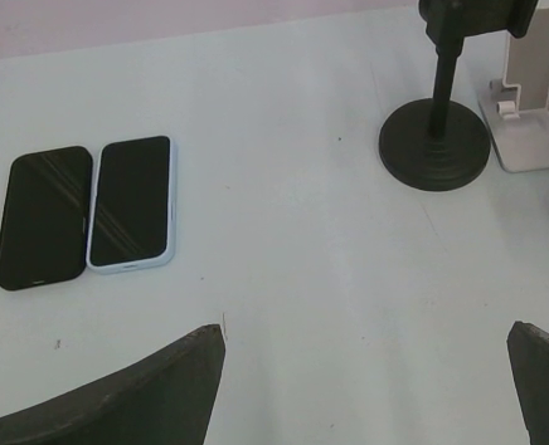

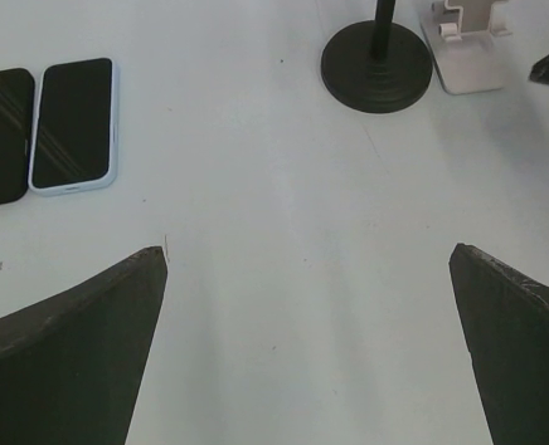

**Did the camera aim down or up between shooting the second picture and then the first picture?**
up

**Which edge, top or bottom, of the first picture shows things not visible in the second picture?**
top

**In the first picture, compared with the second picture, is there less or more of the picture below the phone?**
less

